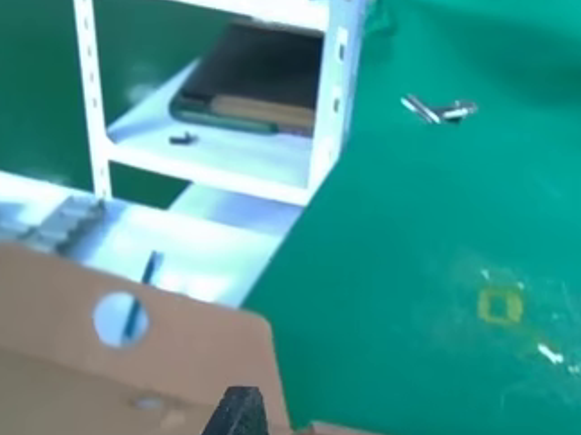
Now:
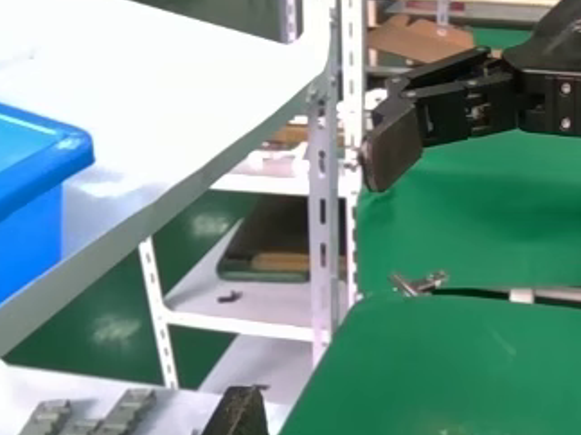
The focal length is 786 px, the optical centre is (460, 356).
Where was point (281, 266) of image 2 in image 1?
[244, 113]
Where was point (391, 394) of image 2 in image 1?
[418, 223]
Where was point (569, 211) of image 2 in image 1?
out of view
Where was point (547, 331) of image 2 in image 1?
out of view
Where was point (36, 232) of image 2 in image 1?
out of view
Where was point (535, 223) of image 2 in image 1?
[552, 86]
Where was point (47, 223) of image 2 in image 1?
out of view
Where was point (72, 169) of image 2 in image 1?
out of view
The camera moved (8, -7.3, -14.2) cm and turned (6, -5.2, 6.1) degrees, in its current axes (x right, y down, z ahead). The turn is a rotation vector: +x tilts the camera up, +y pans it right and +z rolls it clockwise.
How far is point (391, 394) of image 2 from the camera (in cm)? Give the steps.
Match in image 1: (418, 223)
Lens distortion: small
Corrected for the turn = (418, 223) rotated by (-6, 5.2, -6.1) degrees = (480, 308)
Disparity in x = 480 - 391 = 89 px
Pixels from centre = 480 - 460 = 20 px
Depth = (focal length · move right - pixels from centre · move ahead) / disparity = (786 · 8 - 20 · (-14.2)) / 89 = (6288 - (-284)) / 89 = 6572 / 89 = 73.8 cm
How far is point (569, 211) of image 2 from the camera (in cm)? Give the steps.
Match in image 1: out of view, so can't triangulate
Depth ≈ 132.1 cm
